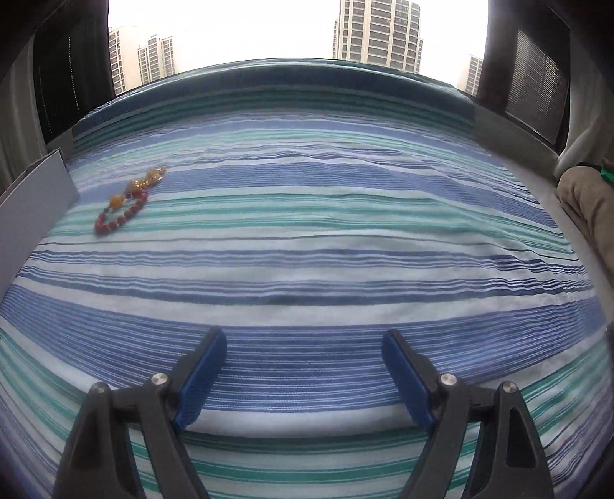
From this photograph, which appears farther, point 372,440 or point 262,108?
point 262,108

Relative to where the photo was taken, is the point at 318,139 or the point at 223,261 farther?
the point at 318,139

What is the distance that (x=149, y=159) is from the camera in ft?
0.972

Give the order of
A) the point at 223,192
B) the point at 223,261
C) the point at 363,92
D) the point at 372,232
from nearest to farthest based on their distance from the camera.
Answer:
the point at 223,261 → the point at 372,232 → the point at 223,192 → the point at 363,92

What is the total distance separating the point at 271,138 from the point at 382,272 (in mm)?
275

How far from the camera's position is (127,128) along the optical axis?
422 mm

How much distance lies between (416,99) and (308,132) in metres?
0.355

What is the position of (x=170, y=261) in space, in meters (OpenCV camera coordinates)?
(-0.105, 0.000, 0.160)

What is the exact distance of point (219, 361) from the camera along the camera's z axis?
95 millimetres

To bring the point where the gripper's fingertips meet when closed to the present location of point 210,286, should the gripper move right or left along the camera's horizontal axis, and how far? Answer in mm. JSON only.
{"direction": "left", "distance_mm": 65}

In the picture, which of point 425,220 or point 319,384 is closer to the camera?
point 319,384

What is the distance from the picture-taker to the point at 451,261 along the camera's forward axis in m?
0.170

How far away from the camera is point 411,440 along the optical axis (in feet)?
0.286

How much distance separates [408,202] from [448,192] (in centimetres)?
8.0

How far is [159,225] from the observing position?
0.187 meters

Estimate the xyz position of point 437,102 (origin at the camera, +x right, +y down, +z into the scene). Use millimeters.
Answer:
(344, -418, 443)

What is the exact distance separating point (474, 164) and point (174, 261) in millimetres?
497

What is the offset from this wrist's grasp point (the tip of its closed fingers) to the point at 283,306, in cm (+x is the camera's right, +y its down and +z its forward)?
(-1.5, -0.9, 1.1)

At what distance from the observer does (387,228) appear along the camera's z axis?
0.626 ft

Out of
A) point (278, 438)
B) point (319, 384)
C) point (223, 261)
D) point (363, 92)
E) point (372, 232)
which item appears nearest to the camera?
point (278, 438)

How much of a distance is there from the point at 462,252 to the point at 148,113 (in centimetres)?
70.7

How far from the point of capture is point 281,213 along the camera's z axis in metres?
0.199

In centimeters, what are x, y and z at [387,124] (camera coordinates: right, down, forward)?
(17.0, -28.8, 41.6)

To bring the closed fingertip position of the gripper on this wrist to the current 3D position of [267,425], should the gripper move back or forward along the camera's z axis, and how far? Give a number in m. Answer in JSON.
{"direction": "back", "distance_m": 0.037}

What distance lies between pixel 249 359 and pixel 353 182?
200 millimetres

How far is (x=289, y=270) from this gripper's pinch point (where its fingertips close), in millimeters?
44

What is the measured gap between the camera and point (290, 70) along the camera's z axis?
1.342 feet
